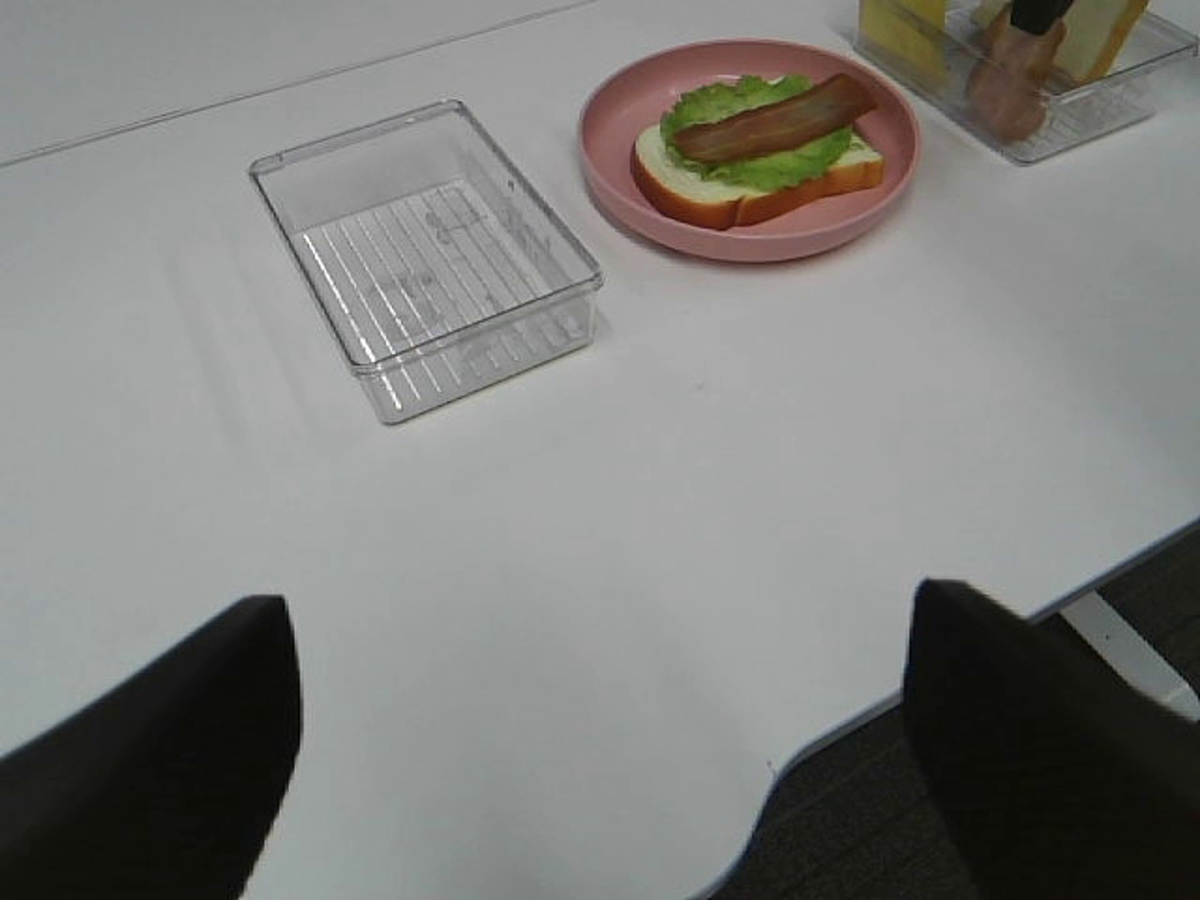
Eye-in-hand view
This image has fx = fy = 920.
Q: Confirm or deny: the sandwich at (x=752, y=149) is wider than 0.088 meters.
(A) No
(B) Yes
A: B
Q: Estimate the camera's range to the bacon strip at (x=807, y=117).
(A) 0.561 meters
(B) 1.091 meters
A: A
